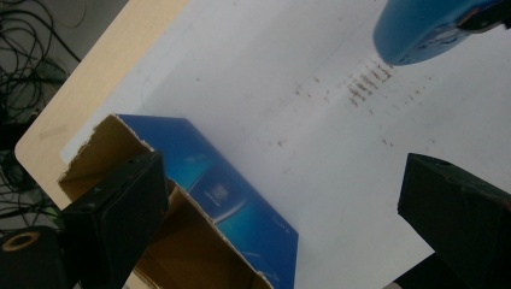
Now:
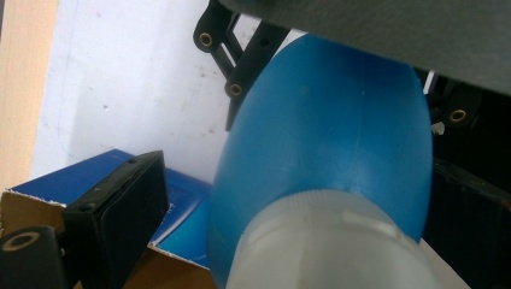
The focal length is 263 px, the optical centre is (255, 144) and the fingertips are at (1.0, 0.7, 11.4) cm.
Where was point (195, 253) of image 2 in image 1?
[245, 248]
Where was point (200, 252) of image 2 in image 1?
[249, 249]
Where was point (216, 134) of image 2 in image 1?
[283, 148]
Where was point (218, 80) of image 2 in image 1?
[309, 103]
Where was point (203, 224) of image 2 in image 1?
[251, 224]
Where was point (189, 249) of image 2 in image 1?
[240, 242]
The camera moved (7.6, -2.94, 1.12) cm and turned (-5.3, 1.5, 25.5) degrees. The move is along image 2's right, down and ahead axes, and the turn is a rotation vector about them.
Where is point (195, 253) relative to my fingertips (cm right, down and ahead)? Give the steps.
In image 1: (245, 248)
Lens distortion: small
Corrected for the turn = (245, 248) rotated by (5.3, -1.5, -25.5) degrees = (278, 217)
Disparity in x = 278 - 195 = 83 px
Pixels from centre = 278 - 255 = 23 px
Depth = (focal length · move right - pixels from centre · move ahead) / disparity = (263 · 7.6 - 23 · 1.12) / 83 = (1998.8 - 25.76) / 83 = 1973.04 / 83 = 23.8 cm
Right of the camera = (x - centre x) · depth / focal length = (195 - 255) · 23.8 / 263 = -5.4 cm
Down from the camera = (y - centre y) · depth / focal length = (253 - 144) · 23.8 / 263 = 9.9 cm
Offset = (right, down, depth) - fingertips = (-5.4, 9.9, 23.8) - (1.0, 0.7, 11.4) = (-6.4, 9.2, 12.4) cm
If I closed now, would that point be between the fingertips? no
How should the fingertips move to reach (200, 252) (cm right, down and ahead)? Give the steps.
In image 1: (249, 249)
Lens distortion: small
Corrected for the turn = (249, 249) rotated by (5.3, -1.5, -25.5) degrees = (282, 217)
Disparity in x = 282 - 200 = 82 px
Pixels from centre = 282 - 255 = 27 px
Depth = (focal length · move right - pixels from centre · move ahead) / disparity = (263 · 7.6 - 27 · 1.12) / 82 = (1998.8 - 30.24) / 82 = 1968.56 / 82 = 24.0 cm
Right of the camera = (x - centre x) · depth / focal length = (200 - 255) · 24.0 / 263 = -5.0 cm
Down from the camera = (y - centre y) · depth / focal length = (252 - 144) · 24.0 / 263 = 9.9 cm
Offset = (right, down, depth) - fingertips = (-5.0, 9.9, 24.0) - (1.0, 0.7, 11.4) = (-6.0, 9.2, 12.6) cm
If I closed now, would that point be between the fingertips? no
